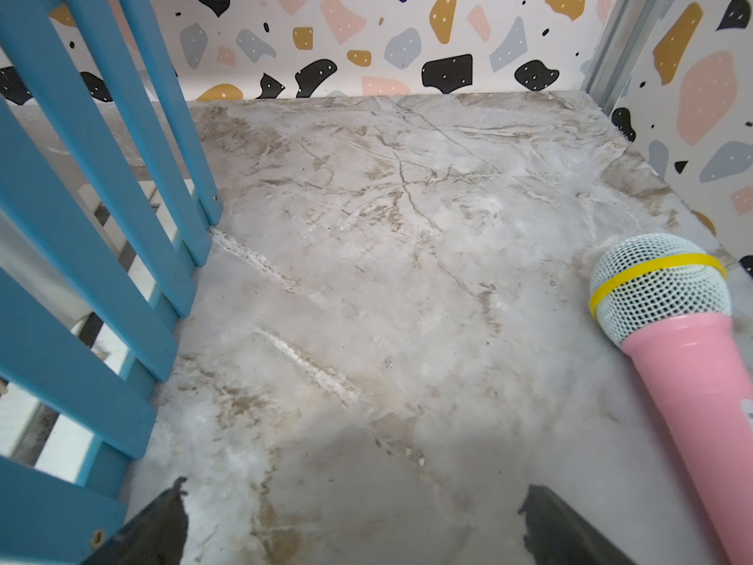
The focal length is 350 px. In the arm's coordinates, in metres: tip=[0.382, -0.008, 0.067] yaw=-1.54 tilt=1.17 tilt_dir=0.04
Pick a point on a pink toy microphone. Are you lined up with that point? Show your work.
Pink toy microphone: at (659, 304)
Going straight down, the gripper lands at: (361, 542)
Gap right in the picture ≈ 0.128 m
Gap up in the picture ≈ 0.075 m
Picture right, in the arm's axes = (cos(yaw), sin(yaw)) = (cos(-1.54), sin(-1.54)) = (0.031, -1.000)
Picture up, in the arm's axes = (-sin(yaw), cos(yaw)) = (1.000, 0.031)
Move = gap right × picture right + gap up × picture up = 0.128 × (0.031, -1.000) + 0.075 × (1.000, 0.031) = (0.079, -0.126) m
Target = tip + move = (0.382, -0.008) + (0.079, -0.126) = (0.461, -0.134) m
Length of the move = √(0.079² + (-0.126)²) = 0.149 m
Lined up (within 0.02 m)? 0.149 ≥ 0.02, so no
